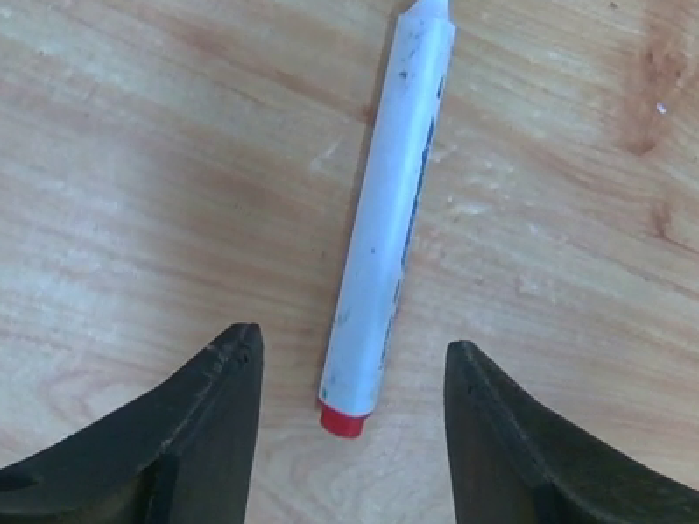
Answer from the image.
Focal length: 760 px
Tell me how far into the scene point (402, 419) sits, measured from the camera. Answer in centimeters. Answer: About 18.1 cm.
Could you estimate how far point (37, 417) is from the camera in centimeters? Answer: About 16.8 cm.
Give me the direct distance from point (367, 128) to point (580, 344). Answer in centimeters. Answer: About 7.4 cm.
point (615, 190) further than 10 cm from cam
Answer yes or no. Answer: Yes.
Check whether the distance from the camera to point (367, 128) exceeds 9 cm. Answer yes or no. Answer: Yes.
From the camera, how far is point (624, 144) in centimeters? Answer: About 17.6 cm.
Please determine how far apart point (402, 419) and point (309, 121) are. Answer in centimeters. Answer: About 7.3 cm.
Is the gap between the camera and point (580, 344) smaller than 40 cm? Answer yes or no. Answer: Yes.
